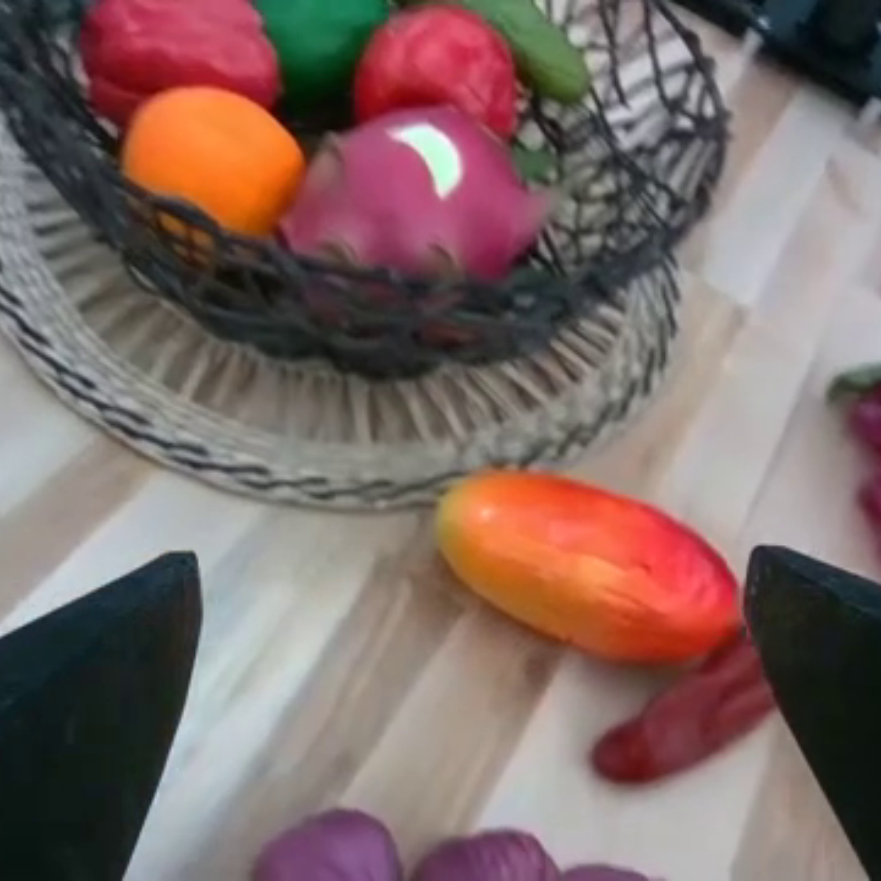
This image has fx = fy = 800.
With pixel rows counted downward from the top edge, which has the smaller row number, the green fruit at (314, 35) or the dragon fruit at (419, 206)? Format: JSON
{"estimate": "the green fruit"}

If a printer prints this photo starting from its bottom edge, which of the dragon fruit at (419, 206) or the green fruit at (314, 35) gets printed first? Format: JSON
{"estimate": "the dragon fruit"}

